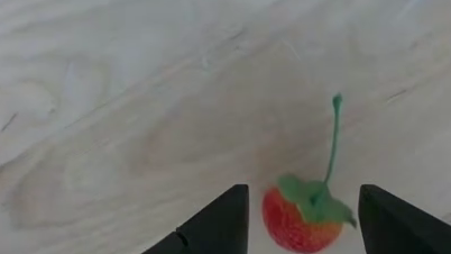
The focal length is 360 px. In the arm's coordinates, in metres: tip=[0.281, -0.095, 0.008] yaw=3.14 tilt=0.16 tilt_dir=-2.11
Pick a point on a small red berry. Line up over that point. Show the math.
Small red berry: at (296, 220)
Spot straight below the gripper: (300, 185)
Offset right in the image ~ -0.001 m
Offset up in the image ~ -0.012 m
Image right, in the arm's axes = (cos(yaw), sin(yaw)) = (cos(3.14), sin(3.14)) = (-1.000, 0.002)
Image up, in the arm's axes = (-sin(yaw), cos(yaw)) = (-0.002, -1.000)
Move = offset right * image right + offset up * image up = -0.001 * (-1.000, 0.002) + (-0.012) * (-0.002, -1.000) = (0.001, 0.012) m
Target = tip + move = (0.281, -0.095) + (0.001, 0.012) = (0.282, -0.083) m
Length of the move = sqrt(0.001**2 + 0.012**2) = 0.012 m
Lined up before moving (within 0.02 m)? 0.012 < 0.02, so yes
